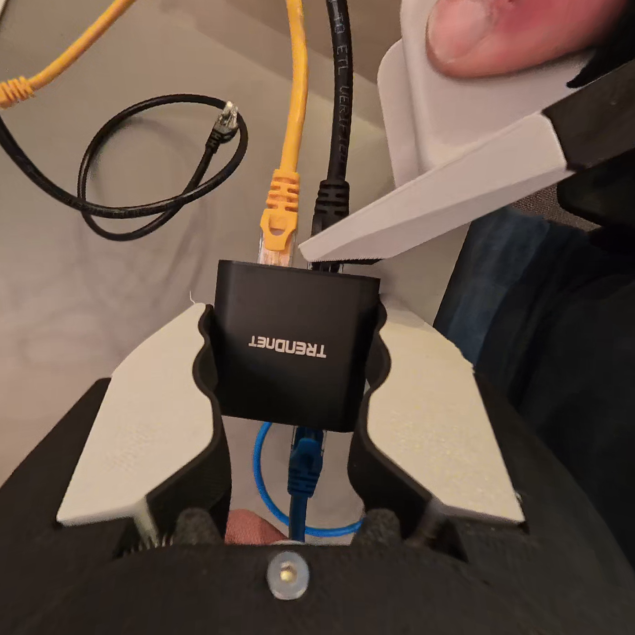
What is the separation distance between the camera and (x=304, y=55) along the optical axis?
13.2 cm

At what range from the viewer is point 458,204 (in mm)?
90

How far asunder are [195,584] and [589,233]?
1.681 ft

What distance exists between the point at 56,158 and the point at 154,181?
0.265ft

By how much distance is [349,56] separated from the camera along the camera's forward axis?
0.388ft

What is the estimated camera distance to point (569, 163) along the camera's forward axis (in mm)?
81

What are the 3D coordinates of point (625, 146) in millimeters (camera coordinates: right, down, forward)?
(61, -34, 78)

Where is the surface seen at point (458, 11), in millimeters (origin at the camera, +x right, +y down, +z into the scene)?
(30, -66, 83)

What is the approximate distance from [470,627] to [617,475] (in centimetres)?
31.3

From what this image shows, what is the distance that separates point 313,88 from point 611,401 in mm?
364

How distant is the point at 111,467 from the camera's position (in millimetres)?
63

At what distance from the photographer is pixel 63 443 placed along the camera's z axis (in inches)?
2.65

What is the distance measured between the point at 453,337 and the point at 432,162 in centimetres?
32.7

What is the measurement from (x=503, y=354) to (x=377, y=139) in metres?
0.246

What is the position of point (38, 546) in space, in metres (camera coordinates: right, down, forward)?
(-0.044, 0.036, 0.051)

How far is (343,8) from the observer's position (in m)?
0.114

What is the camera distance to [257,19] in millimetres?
328

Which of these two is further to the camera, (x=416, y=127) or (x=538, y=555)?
(x=416, y=127)

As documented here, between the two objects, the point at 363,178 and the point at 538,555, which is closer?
the point at 538,555

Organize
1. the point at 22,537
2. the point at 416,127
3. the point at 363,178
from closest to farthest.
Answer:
the point at 22,537, the point at 416,127, the point at 363,178

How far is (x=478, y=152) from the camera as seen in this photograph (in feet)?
0.279

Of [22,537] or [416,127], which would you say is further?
[416,127]

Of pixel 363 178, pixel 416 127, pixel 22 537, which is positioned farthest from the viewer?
pixel 363 178
